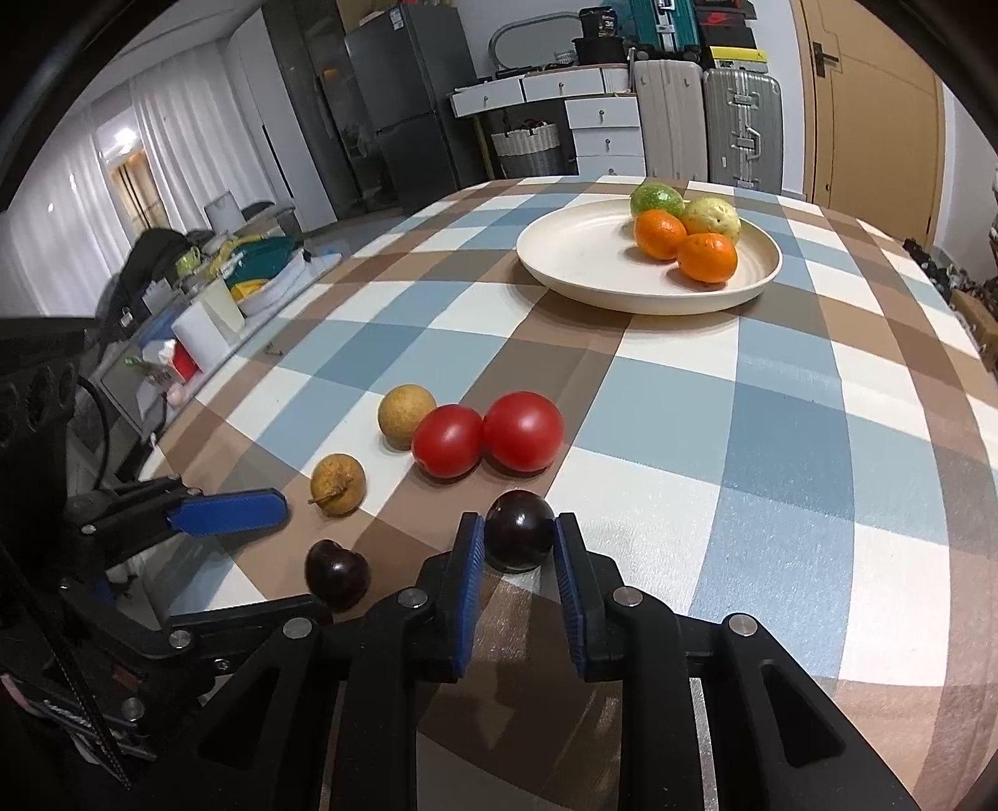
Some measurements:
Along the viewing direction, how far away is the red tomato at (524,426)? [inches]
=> 5.5
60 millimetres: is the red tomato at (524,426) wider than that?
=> No.
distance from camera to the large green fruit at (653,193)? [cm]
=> 25.4
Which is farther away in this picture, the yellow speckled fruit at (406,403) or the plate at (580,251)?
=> plate
